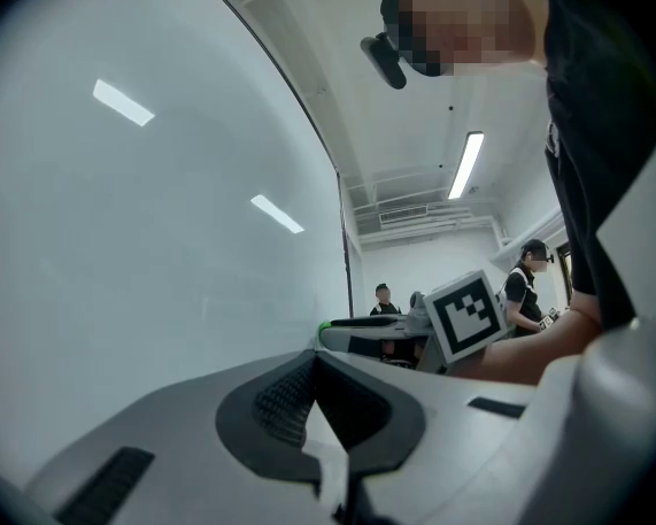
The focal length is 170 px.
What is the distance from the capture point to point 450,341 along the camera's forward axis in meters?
0.127

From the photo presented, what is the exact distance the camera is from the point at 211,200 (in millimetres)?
103

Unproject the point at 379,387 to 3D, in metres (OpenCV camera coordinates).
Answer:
(0.022, 0.051, 0.061)

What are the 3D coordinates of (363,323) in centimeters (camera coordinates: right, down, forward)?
(5.1, 8.6, 23.4)

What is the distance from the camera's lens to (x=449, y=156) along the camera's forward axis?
2.289m

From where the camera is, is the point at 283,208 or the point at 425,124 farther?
the point at 425,124

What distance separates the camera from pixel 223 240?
11.0 centimetres

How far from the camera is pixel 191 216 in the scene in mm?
88

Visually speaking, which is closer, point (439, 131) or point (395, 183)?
point (439, 131)

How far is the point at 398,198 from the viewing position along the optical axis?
291.6cm

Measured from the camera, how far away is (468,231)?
11.027ft

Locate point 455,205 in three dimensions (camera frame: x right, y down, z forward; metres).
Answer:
(2.598, -1.167, 3.037)

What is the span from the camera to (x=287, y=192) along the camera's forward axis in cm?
21.1

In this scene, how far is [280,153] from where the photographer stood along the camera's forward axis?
8.15 inches

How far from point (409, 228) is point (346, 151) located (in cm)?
186.9

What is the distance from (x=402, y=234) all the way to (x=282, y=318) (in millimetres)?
3667

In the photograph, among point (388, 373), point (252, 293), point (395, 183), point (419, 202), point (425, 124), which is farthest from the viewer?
point (419, 202)

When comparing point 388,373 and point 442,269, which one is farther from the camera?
point 442,269

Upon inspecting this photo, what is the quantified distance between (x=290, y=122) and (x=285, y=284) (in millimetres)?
278

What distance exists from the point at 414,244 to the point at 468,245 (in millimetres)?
1239

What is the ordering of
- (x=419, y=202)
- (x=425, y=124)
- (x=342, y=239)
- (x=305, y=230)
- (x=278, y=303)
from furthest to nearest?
(x=419, y=202), (x=425, y=124), (x=342, y=239), (x=305, y=230), (x=278, y=303)

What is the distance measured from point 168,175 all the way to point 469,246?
4.524 meters

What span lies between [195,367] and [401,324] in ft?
0.663
